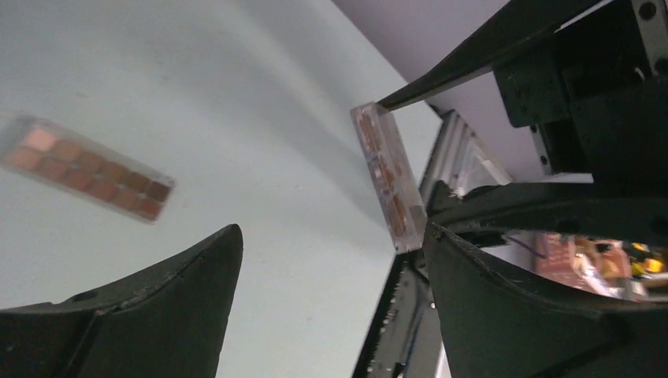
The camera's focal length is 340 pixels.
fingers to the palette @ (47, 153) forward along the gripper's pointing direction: 0.140 metres.
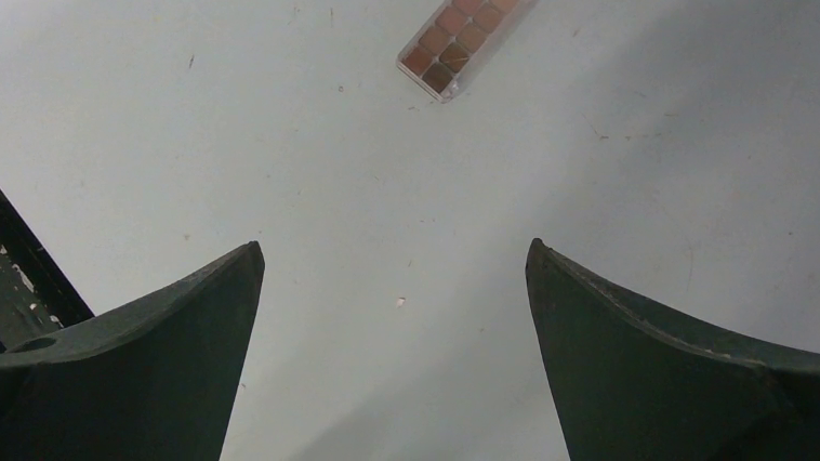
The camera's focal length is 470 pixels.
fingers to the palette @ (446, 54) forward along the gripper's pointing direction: 0.237 metres.
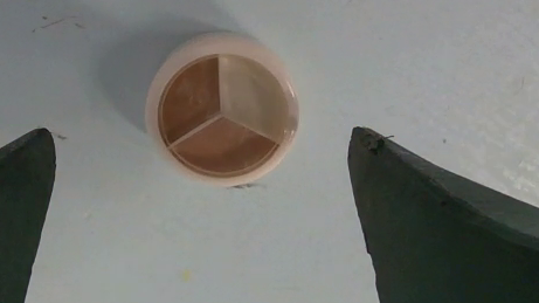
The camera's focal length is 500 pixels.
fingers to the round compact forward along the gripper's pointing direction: 0.014 metres.
